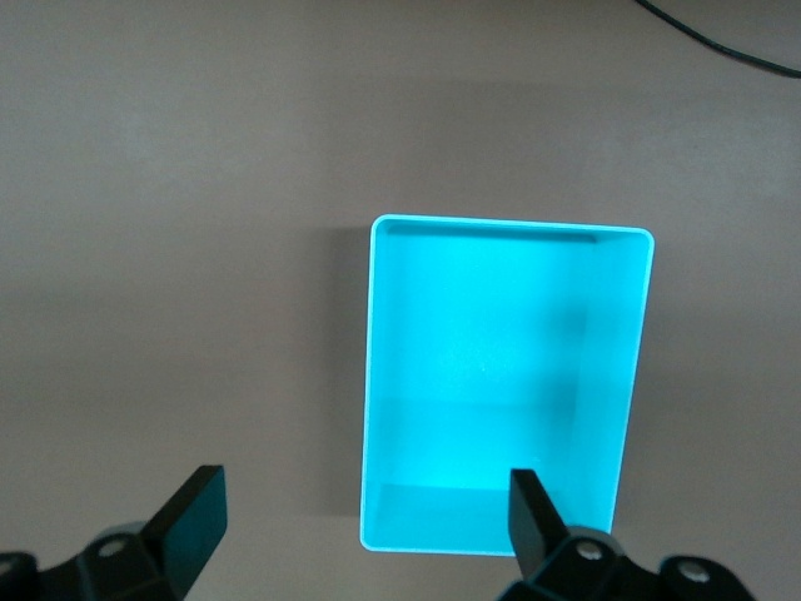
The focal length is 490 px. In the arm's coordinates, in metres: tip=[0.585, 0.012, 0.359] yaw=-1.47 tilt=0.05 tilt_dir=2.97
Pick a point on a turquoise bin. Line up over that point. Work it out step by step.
Turquoise bin: pixel (505, 324)
Spot straight below the gripper: (394, 305)
Error right in the picture ≈ 0.117 m
Error up in the picture ≈ -0.023 m
Picture right, in the arm's axes = (cos(yaw), sin(yaw)) = (cos(-1.47), sin(-1.47)) = (0.101, -0.995)
Picture up, in the arm's axes = (-sin(yaw), cos(yaw)) = (0.995, 0.101)
Move = error right * picture right + error up * picture up = 0.117 * (0.101, -0.995) + (-0.023) * (0.995, 0.101) = (-0.011, -0.119) m
Target = tip + move = (0.585, 0.012) + (-0.011, -0.119) = (0.574, -0.107) m
Length of the move = sqrt((-0.011)^2 + (-0.119)^2) = 0.120 m
Already lined up (within 0.02 m)? 0.120 >= 0.02, so no
